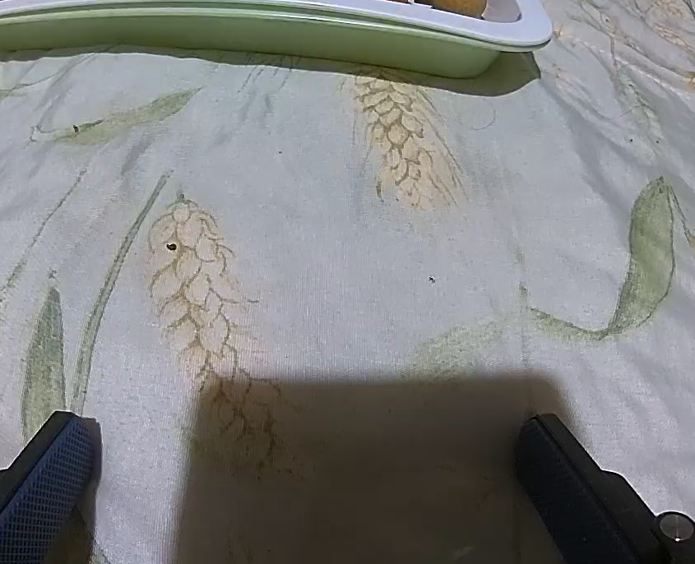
the spot at 169,148 z-depth = 15.8cm
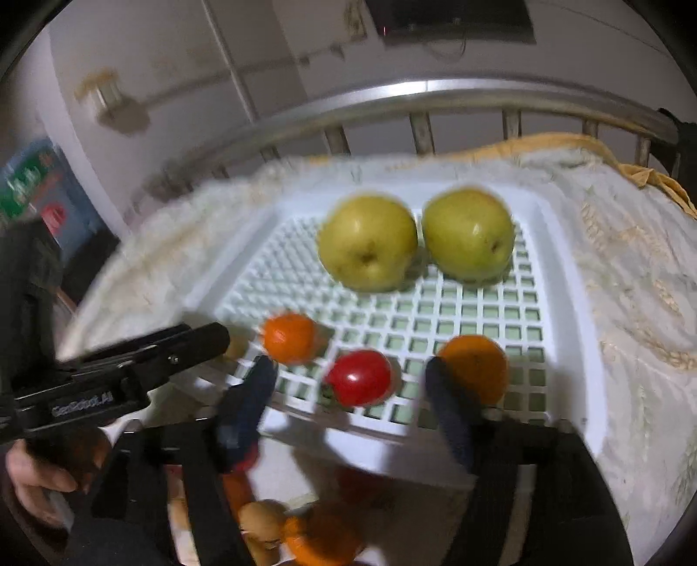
the spot at 373,257 z-depth = 16.7cm
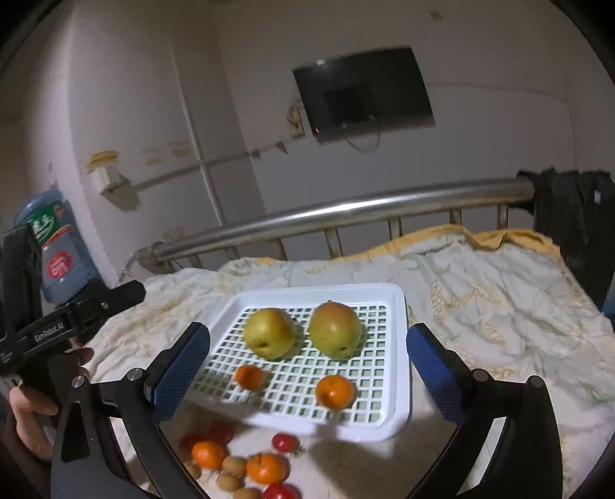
the spot at 309,128 z-depth = 134.5cm
